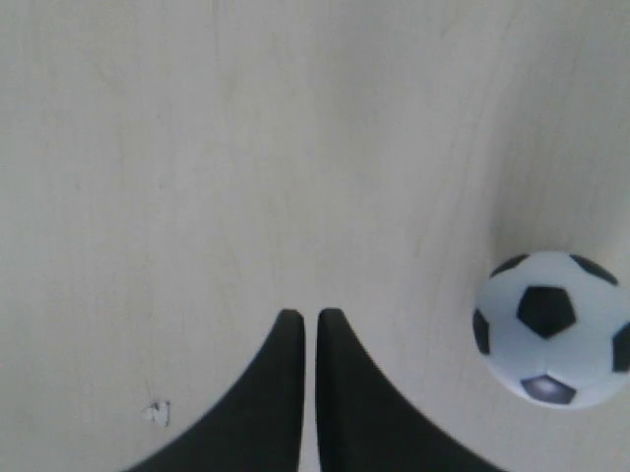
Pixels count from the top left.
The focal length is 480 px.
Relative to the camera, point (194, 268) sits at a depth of 152 millimeters.
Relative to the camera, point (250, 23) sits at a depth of 127 millimeters.
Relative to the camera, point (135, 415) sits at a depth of 173 millimeters.
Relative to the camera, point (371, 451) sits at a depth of 63 millimeters.
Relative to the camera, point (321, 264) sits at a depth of 143 millimeters.
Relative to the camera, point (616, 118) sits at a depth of 116 millimeters.
